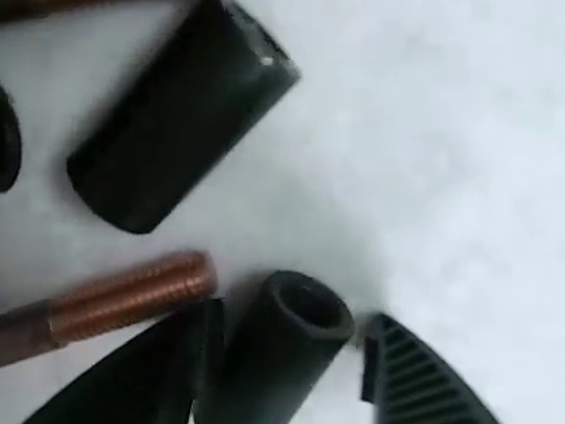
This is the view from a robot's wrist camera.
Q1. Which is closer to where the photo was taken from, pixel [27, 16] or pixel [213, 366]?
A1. pixel [27, 16]

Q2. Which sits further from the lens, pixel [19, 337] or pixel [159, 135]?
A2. pixel [19, 337]

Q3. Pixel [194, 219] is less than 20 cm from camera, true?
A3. yes

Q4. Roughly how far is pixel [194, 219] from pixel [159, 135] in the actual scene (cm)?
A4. 2.6 cm

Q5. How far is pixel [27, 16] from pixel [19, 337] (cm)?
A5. 5.6 cm

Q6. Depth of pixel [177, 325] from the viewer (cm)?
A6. 11.2 cm

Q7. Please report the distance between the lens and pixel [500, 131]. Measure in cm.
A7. 10.2 cm

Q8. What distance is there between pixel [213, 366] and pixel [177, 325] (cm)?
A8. 1.1 cm

